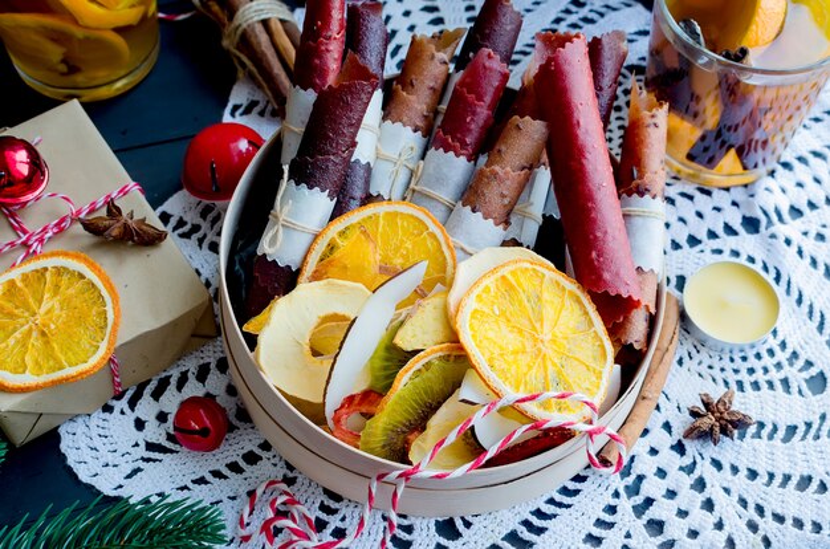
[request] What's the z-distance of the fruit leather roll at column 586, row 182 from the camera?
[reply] Around 56.3 centimetres.
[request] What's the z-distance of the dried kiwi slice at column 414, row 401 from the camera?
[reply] Around 54.1 centimetres.
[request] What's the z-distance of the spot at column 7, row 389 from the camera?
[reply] Around 56.8 centimetres.
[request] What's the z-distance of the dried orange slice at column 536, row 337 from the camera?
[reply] Around 54.2 centimetres.
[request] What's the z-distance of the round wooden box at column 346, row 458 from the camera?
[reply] Around 53.6 centimetres.
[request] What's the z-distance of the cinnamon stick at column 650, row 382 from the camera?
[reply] Around 60.9 centimetres.
